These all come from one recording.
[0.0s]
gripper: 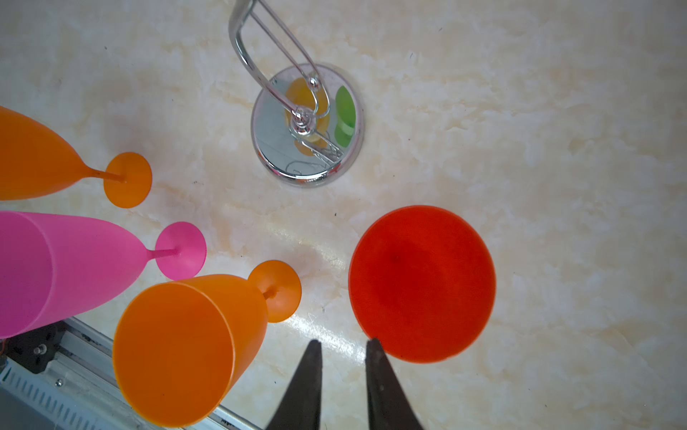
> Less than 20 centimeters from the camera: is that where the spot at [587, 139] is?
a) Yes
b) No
b)
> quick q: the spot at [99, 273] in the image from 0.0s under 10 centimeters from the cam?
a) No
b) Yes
a)
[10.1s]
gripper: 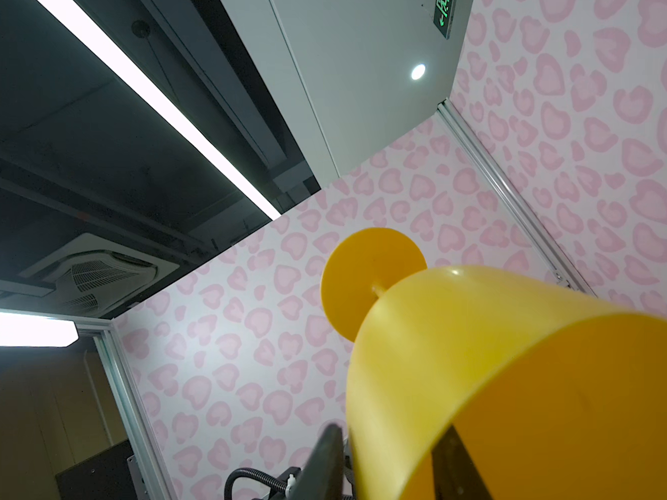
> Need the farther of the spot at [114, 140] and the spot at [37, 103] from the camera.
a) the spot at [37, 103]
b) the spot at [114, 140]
b)
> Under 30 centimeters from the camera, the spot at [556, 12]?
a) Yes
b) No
b)
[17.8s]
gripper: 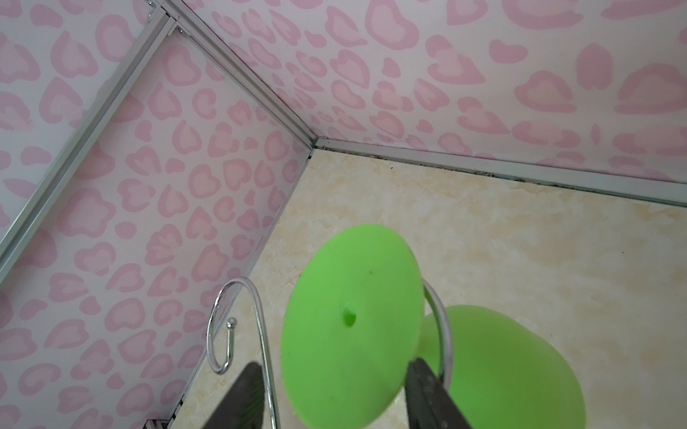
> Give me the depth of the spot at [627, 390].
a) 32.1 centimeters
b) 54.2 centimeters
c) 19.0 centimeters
a)
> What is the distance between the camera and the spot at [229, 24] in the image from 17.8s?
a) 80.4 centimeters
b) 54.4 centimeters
b)
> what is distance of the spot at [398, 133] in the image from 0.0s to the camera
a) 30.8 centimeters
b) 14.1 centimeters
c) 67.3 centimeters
a)
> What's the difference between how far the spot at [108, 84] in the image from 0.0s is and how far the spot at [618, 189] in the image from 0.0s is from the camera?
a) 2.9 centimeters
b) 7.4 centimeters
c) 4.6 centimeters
b)
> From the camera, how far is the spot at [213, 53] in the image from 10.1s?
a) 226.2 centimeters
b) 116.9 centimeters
a)
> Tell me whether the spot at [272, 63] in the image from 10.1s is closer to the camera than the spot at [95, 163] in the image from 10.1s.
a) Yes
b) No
a)
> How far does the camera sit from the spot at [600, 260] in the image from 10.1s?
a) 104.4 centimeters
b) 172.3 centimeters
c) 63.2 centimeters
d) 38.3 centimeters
c)
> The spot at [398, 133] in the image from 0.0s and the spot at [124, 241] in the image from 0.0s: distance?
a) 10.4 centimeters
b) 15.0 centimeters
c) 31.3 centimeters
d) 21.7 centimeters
c)
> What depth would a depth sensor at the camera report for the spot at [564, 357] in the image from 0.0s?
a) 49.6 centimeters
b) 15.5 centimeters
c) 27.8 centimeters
c)
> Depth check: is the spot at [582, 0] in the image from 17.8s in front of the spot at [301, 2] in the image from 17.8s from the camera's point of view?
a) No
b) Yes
b)
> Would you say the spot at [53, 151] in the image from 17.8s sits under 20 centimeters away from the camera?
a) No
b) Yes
a)
